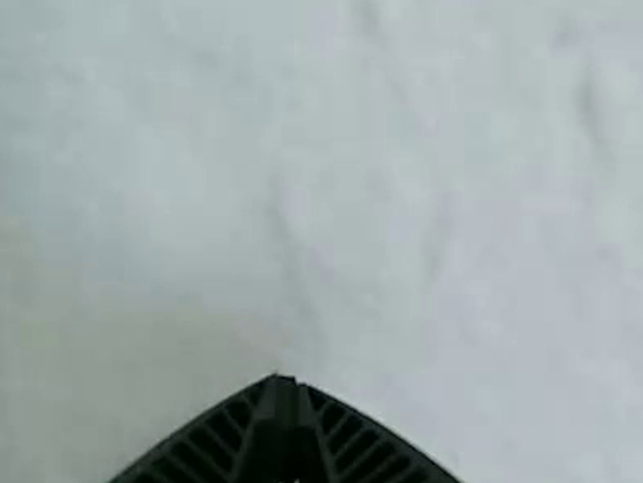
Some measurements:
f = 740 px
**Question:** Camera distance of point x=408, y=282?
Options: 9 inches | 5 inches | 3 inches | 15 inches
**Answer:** 5 inches

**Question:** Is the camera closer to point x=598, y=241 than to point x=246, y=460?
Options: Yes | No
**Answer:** No

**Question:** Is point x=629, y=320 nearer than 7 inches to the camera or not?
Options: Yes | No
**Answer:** Yes

